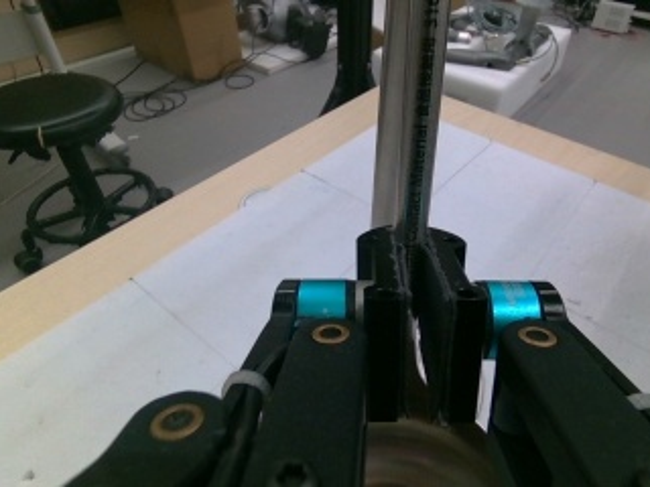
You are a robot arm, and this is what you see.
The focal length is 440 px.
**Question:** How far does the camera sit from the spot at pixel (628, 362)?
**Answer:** About 300 millimetres

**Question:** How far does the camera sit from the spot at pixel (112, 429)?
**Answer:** About 285 millimetres

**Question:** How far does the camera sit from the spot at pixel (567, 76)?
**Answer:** About 2231 millimetres

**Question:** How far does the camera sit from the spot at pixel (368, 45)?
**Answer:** About 1365 millimetres

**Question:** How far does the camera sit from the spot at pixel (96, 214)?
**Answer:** About 1273 millimetres

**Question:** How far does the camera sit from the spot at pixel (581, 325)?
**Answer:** About 324 millimetres

